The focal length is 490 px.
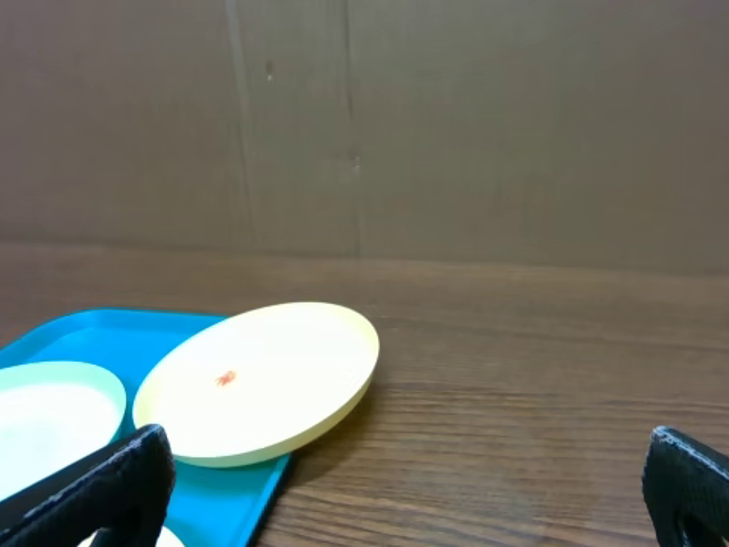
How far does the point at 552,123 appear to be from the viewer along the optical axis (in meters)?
0.532

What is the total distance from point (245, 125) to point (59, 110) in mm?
271

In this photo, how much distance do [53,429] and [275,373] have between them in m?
0.162

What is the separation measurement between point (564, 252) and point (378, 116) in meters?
0.278

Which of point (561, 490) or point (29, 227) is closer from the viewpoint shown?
point (561, 490)

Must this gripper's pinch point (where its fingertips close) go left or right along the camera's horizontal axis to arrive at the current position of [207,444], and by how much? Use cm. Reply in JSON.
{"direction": "left", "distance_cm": 11.4}

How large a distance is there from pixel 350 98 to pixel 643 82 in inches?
12.69

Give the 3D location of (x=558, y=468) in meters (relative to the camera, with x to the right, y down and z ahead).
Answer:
(0.128, 0.129, 0.315)

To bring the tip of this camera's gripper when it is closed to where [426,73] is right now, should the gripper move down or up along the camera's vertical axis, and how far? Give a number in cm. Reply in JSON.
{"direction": "up", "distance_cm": 25.9}

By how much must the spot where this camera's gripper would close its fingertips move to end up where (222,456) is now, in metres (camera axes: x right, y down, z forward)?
(-0.094, 0.078, 0.216)

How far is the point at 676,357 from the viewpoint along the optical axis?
1.346ft

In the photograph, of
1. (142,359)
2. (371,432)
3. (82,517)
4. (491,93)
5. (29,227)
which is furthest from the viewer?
(29,227)

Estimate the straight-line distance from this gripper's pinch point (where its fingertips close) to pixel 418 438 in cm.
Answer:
27.2

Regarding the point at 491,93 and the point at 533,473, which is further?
the point at 491,93

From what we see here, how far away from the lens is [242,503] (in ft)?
1.014

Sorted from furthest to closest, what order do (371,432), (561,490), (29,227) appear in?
1. (29,227)
2. (371,432)
3. (561,490)

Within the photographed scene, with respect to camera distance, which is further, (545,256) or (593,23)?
(545,256)

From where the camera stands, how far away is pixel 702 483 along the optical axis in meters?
0.073

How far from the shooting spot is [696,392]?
1.207ft

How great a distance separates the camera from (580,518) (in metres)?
0.280

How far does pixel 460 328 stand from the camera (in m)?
0.479

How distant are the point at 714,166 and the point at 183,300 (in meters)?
0.607

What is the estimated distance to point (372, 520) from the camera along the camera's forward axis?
0.962 ft

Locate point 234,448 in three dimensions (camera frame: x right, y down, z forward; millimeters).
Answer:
(-84, 115, 331)

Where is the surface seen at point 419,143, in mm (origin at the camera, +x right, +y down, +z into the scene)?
(67, -154, 581)

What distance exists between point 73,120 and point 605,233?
70.9 cm

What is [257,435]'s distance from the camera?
349mm
